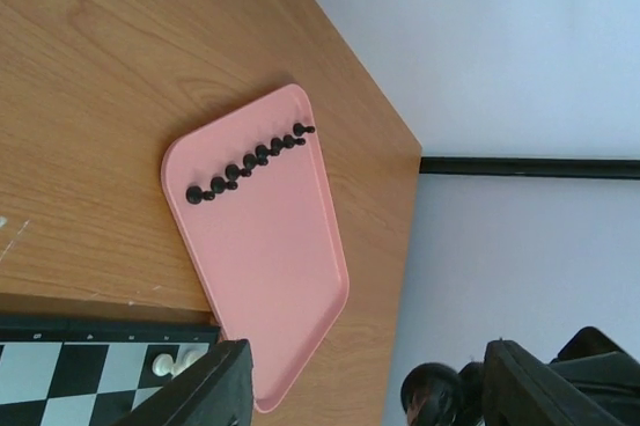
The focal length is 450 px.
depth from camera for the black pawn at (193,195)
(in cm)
37.6 cm
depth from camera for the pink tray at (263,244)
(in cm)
47.3 cm
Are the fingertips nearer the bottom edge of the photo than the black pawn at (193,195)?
yes
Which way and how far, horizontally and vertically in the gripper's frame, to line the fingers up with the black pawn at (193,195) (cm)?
14.6 cm to the left / 8.0 cm down
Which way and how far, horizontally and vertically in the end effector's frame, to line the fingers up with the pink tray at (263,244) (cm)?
11.0 cm to the left / 16.6 cm down
